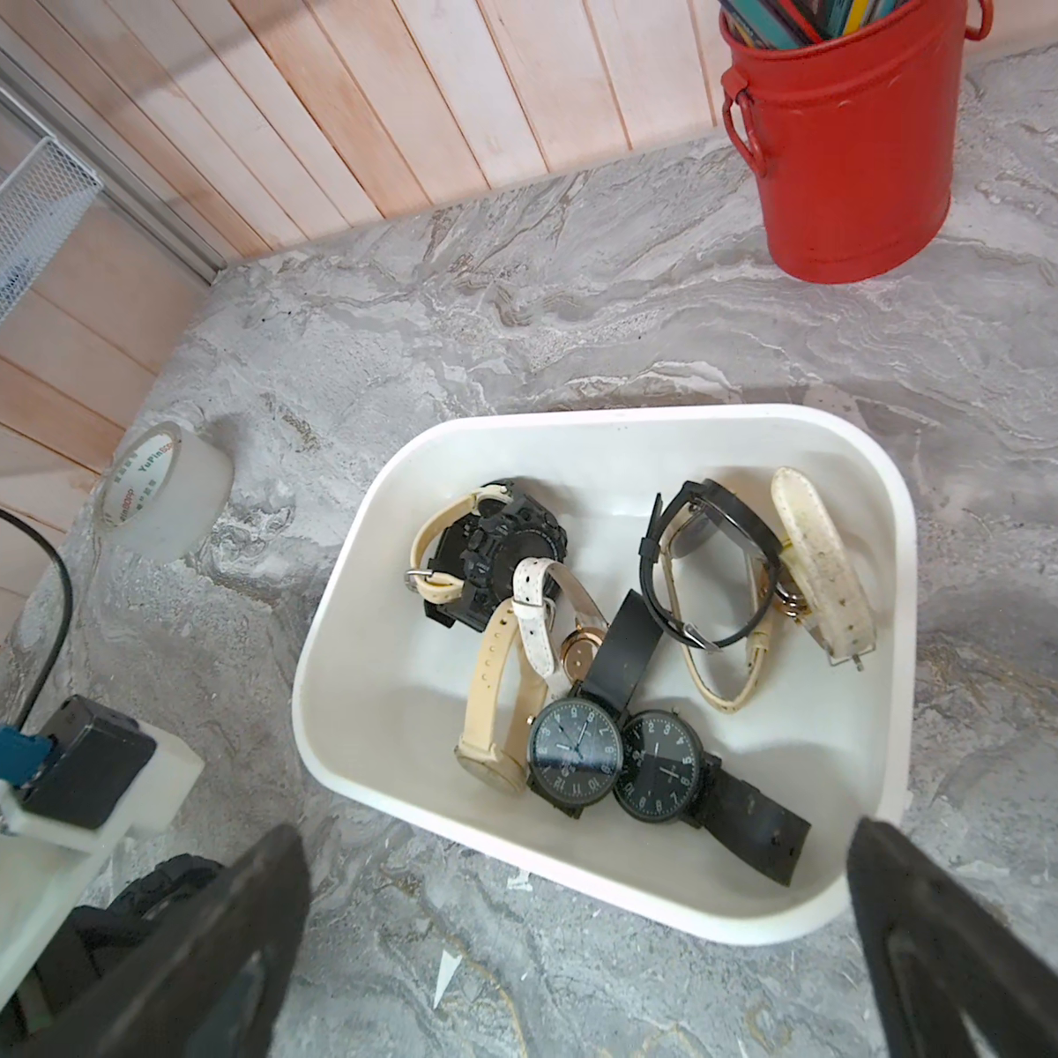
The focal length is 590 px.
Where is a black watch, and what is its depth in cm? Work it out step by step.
Location: (675, 780)
Edge pixels: (622, 751), (806, 835)
Span in the image = √((806 - 622)² + (835 - 751)²) = 202 px
Physical span ≈ 7.8 cm
Distance from the camera = focal length · physical span / span in the image = 590 · 7.8 / 202 = 22.8 cm
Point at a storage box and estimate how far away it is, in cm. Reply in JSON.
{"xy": [816, 740], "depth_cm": 22.7}
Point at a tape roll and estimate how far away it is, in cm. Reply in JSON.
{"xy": [170, 479], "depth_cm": 45.4}
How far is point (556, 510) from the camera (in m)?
0.326
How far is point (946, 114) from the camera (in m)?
0.259
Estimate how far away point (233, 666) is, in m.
0.402
